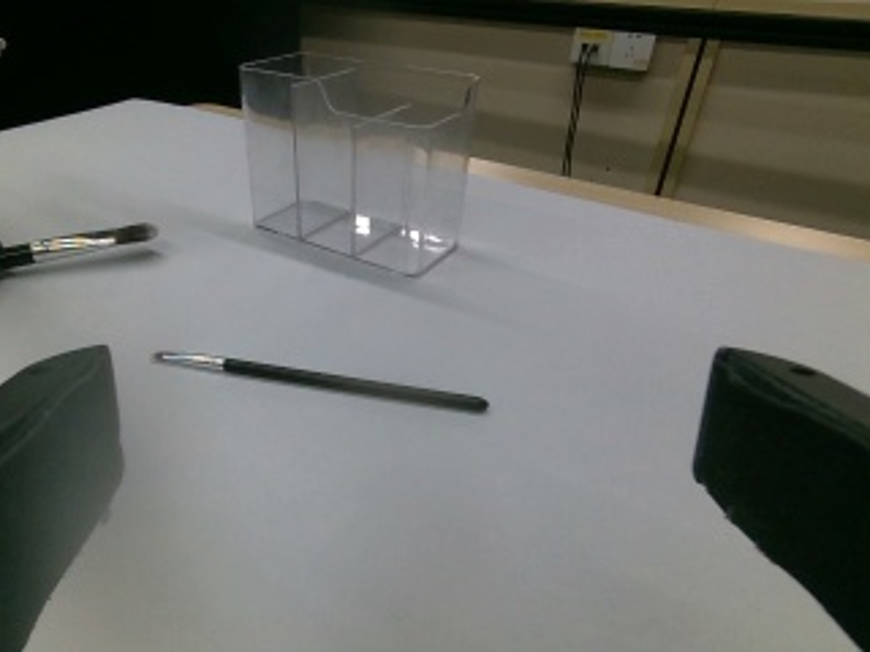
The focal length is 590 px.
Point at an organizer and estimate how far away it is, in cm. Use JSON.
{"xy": [360, 126], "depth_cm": 30.4}
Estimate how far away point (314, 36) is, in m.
1.673
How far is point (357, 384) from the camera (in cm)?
25.2
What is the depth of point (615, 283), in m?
0.329
